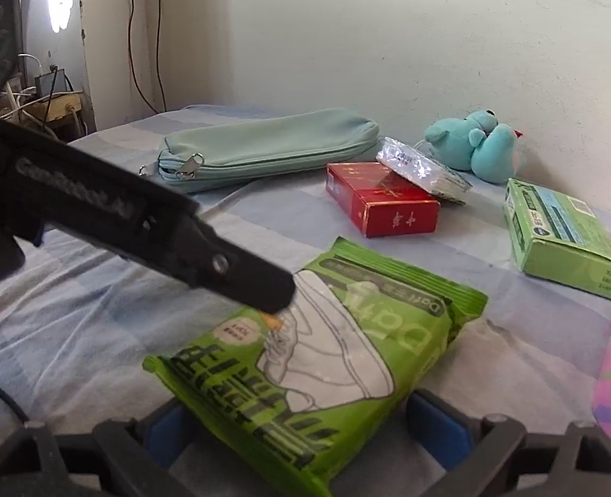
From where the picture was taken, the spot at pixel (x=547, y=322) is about 8 inches away.
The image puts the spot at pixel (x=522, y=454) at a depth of 3 inches.
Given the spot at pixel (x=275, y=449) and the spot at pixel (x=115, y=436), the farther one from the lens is the spot at pixel (x=275, y=449).
